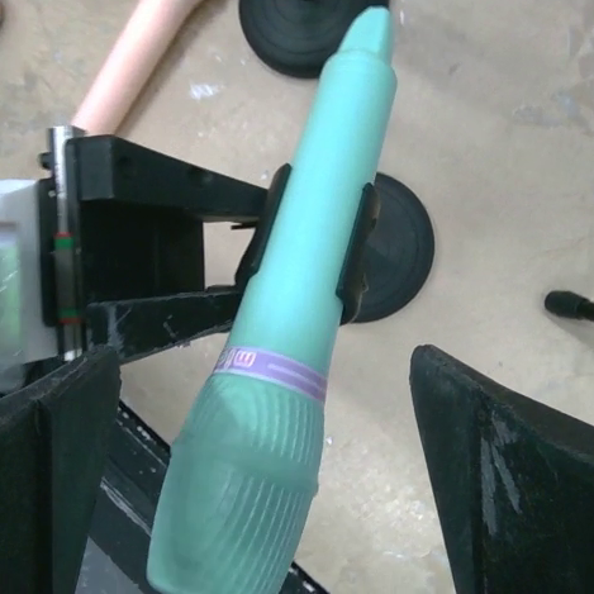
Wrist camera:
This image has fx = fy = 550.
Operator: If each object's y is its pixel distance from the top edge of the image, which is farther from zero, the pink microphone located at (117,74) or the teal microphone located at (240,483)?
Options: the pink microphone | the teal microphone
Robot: the teal microphone
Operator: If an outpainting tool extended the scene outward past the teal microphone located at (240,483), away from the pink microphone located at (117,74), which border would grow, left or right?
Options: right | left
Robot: right
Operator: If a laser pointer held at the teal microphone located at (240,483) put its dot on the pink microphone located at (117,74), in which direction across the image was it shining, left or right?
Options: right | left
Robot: left
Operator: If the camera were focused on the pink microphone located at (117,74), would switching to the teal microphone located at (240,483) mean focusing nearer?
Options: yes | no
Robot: yes
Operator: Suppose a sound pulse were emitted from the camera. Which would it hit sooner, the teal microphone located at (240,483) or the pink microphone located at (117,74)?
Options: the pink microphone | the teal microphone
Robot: the teal microphone
